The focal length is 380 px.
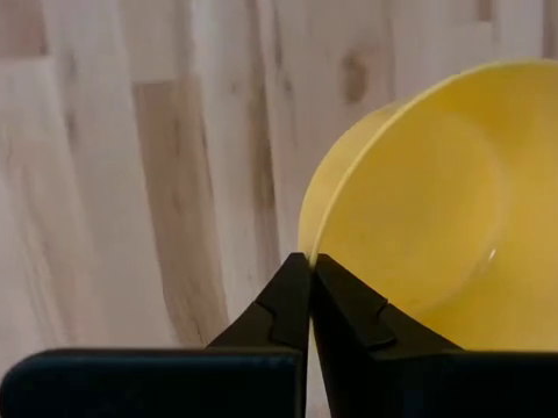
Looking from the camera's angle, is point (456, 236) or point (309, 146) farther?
point (309, 146)

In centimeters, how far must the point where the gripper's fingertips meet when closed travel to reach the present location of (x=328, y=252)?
3.0

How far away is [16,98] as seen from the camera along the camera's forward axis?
0.232m

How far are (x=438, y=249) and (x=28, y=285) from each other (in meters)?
0.259

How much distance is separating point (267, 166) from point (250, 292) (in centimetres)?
9.6

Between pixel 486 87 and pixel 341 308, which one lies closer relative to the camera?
pixel 341 308

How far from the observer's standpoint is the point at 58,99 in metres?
0.237

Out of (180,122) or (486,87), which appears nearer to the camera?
(486,87)

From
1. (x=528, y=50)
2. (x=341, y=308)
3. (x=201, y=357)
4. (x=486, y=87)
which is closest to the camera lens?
(x=201, y=357)

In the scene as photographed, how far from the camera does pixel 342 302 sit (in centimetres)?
7.5

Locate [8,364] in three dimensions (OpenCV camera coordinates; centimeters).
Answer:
(-19.0, 10.9, 26.0)

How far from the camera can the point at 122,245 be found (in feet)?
0.857

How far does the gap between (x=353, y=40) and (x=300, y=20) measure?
0.134ft

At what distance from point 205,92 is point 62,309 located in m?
0.181

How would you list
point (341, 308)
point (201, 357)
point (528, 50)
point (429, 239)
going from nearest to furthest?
point (201, 357) < point (341, 308) < point (429, 239) < point (528, 50)

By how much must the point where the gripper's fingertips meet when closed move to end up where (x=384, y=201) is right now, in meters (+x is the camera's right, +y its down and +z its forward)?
(0.030, -0.023, 0.031)

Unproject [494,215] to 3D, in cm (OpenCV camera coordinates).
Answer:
(8.9, 0.3, 15.5)

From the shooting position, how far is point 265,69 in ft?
0.851

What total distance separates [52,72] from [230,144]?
0.119 meters

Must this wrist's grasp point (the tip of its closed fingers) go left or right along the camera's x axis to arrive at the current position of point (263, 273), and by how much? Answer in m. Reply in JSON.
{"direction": "left", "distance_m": 0.021}

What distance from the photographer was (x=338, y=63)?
0.882ft

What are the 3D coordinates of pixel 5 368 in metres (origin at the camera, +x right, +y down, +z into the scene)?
(-0.193, 0.113, 0.260)

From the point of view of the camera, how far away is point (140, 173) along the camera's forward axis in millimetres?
255

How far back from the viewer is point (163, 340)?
0.280 meters

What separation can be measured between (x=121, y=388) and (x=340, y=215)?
0.108m

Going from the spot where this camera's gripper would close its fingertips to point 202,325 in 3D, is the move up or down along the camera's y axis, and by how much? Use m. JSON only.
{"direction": "down", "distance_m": 0.068}

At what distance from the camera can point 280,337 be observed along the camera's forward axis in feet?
0.202
